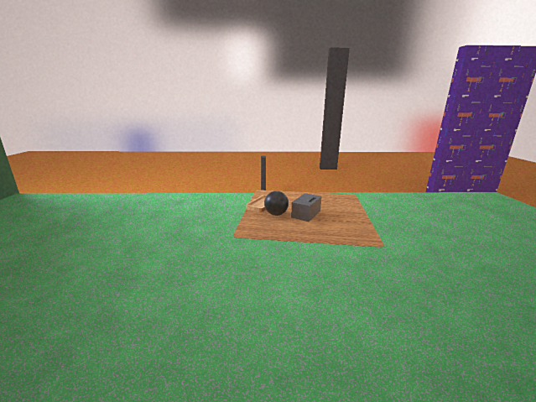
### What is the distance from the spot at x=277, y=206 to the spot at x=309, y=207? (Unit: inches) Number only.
3.5

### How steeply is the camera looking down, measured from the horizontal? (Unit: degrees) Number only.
21

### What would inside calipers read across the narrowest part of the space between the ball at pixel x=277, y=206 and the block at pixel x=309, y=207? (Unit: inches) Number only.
0.5

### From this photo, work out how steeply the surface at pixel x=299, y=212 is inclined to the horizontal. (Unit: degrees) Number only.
90

